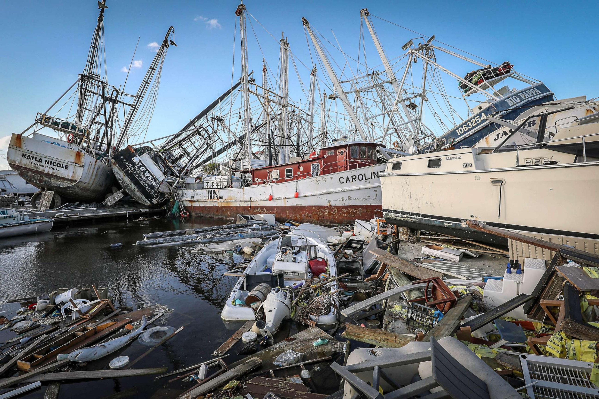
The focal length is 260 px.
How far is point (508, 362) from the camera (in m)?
2.744
